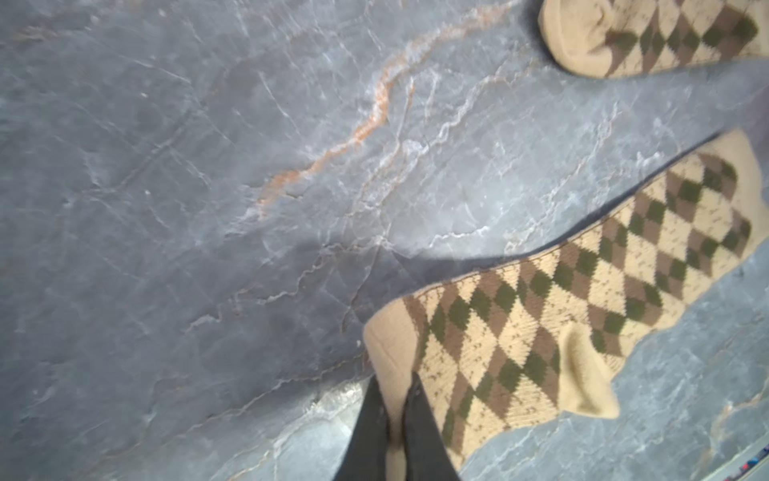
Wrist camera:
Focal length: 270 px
Question: What is the two-direction offset between the gripper axis and the argyle sock seen at (604, 37)?
Answer: 12.3 centimetres to the right / 11.4 centimetres up.

Question: Would the hand remain short of the argyle sock seen at (604, 37) following a 28 centimetres forward move along its axis? (yes/no)
Answer: No.

